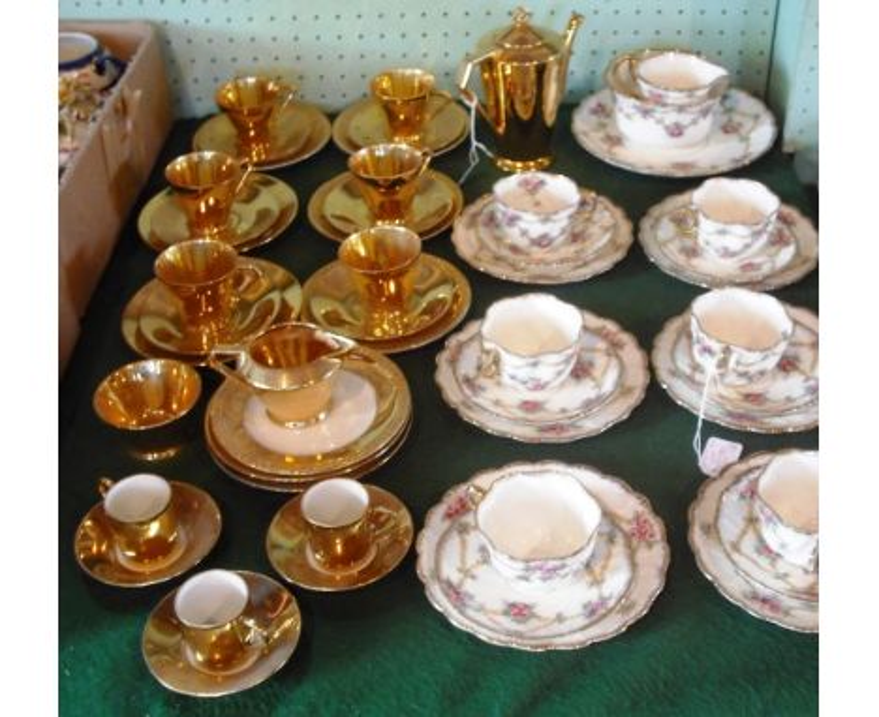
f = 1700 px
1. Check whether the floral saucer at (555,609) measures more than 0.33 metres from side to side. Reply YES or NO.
NO
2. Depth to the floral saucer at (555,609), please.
about 1.30 metres
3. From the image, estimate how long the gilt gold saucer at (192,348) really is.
about 0.17 metres
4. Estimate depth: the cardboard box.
about 1.67 metres
